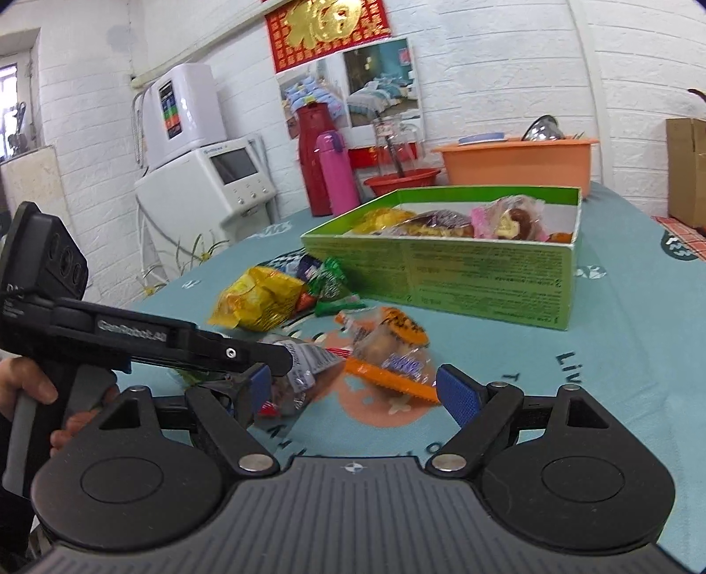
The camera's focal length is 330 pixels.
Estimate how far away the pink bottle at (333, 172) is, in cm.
69.4
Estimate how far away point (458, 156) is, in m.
0.518
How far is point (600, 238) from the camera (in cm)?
33.0
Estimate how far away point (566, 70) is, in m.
0.515
